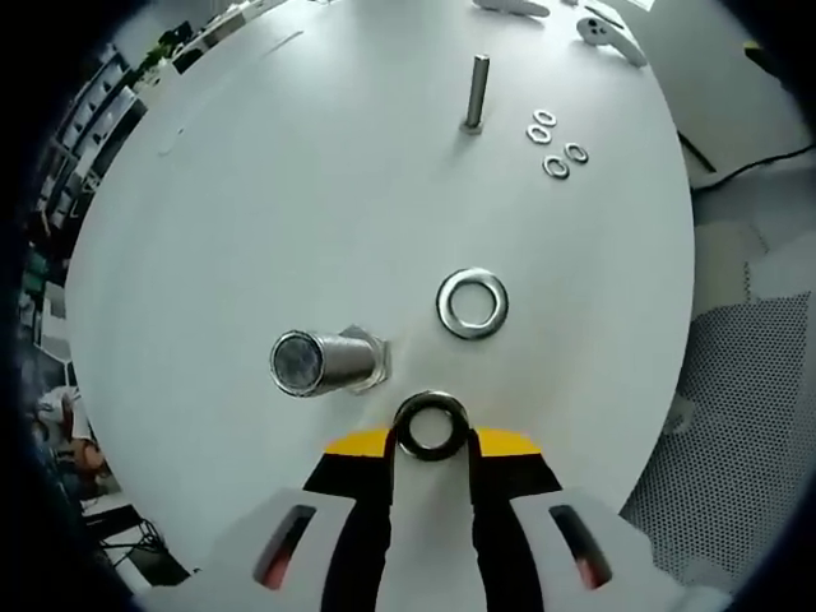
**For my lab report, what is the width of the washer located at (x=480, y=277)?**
36 mm

